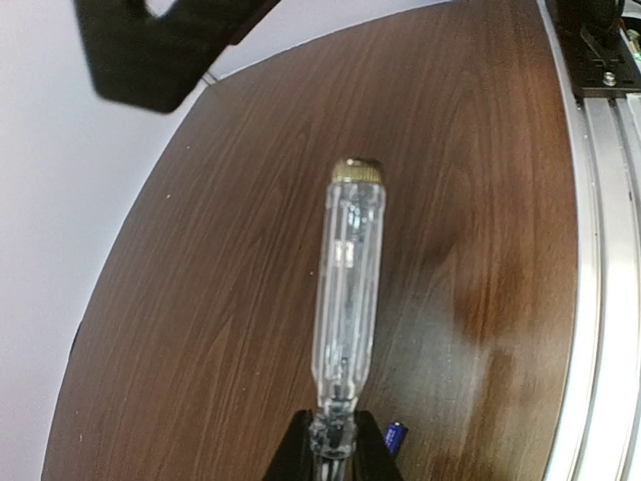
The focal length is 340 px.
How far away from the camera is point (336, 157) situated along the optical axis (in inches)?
12.83

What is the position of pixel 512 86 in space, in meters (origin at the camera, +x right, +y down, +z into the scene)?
(0.168, -0.150, 0.253)

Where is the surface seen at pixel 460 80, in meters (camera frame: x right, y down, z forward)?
(0.131, -0.169, 0.289)

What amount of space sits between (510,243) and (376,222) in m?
0.162

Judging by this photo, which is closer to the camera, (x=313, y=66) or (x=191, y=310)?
(x=191, y=310)

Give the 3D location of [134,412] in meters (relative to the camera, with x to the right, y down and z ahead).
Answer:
(-0.225, 0.187, 0.316)

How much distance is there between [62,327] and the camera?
1.643 ft

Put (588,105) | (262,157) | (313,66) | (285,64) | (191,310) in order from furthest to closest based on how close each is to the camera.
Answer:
(285,64) > (313,66) > (262,157) > (191,310) > (588,105)

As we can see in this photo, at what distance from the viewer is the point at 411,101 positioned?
310 millimetres

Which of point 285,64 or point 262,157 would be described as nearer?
point 262,157

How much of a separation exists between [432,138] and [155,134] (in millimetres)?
625

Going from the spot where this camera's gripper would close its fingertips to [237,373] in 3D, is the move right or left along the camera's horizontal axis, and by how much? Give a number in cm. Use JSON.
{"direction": "left", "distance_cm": 7.8}

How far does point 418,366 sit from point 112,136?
27.54 inches

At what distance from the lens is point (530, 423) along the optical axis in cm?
14.5

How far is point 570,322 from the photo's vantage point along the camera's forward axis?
0.158 metres

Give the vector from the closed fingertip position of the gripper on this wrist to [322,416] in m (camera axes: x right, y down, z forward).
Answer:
(-0.003, -0.013, -0.017)

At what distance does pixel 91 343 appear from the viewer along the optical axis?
45.1 cm

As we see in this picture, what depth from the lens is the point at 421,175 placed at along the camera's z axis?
0.262 m

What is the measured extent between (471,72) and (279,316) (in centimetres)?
29.7

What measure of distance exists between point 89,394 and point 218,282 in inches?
12.55

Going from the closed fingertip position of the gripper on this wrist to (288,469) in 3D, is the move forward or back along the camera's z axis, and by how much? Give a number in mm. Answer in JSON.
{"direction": "back", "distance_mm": 32}

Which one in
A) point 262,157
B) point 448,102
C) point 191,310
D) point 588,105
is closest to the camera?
point 588,105

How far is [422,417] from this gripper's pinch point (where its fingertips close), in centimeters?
11.2

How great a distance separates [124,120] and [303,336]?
63.3cm

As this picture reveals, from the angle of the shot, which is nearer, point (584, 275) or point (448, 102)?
point (584, 275)

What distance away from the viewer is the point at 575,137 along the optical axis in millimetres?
201

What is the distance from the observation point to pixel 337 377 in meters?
0.075
